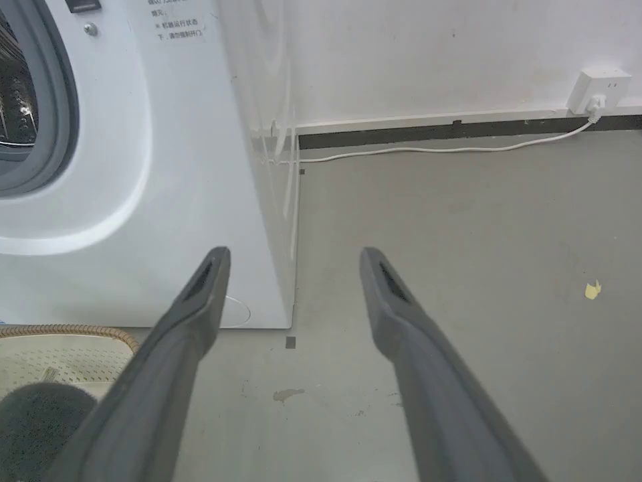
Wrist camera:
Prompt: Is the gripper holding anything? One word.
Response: No

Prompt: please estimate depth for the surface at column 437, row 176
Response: 78.4 centimeters

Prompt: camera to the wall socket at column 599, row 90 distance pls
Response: 76.0 centimeters

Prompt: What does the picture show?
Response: A gripper's two grey fingers reach over a grey floor beside a white front-loading washing machine, with a basket at the lower left and a white cord plugged in by the wall.

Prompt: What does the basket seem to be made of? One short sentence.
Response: It seems to be made of plastic.

